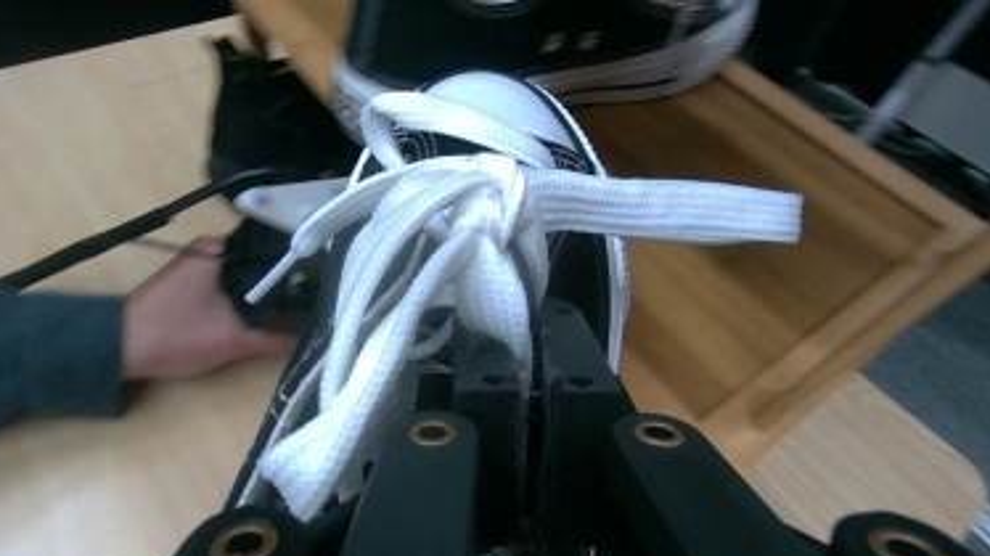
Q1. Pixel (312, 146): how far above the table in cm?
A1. About 12.5 cm

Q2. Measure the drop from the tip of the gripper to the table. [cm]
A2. About 26.3 cm

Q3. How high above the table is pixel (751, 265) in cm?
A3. About 18.6 cm

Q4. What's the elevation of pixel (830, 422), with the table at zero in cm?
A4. About 0.0 cm

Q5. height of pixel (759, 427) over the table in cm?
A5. About 19.1 cm

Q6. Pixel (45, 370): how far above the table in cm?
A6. About 6.5 cm

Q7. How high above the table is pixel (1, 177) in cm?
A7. About 0.0 cm

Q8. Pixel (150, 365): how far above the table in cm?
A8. About 4.8 cm

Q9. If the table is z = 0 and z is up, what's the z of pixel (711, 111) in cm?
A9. About 18.5 cm

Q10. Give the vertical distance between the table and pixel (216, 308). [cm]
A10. About 6.9 cm

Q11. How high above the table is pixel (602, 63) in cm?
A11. About 21.6 cm

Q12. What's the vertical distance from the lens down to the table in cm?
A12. About 35.6 cm

